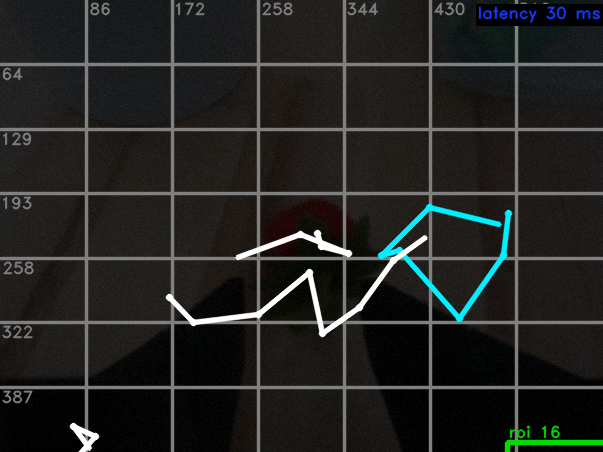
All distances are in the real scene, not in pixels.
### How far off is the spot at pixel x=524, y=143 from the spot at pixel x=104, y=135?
roughly 18 cm

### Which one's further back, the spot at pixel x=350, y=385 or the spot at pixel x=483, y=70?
the spot at pixel x=483, y=70

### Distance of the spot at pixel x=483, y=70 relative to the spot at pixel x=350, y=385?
roughly 15 cm

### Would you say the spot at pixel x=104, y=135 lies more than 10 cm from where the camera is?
yes

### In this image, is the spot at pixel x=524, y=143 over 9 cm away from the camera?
yes

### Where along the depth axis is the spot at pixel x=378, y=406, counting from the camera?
roughly 12 cm

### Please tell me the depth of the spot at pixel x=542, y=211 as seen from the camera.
roughly 16 cm

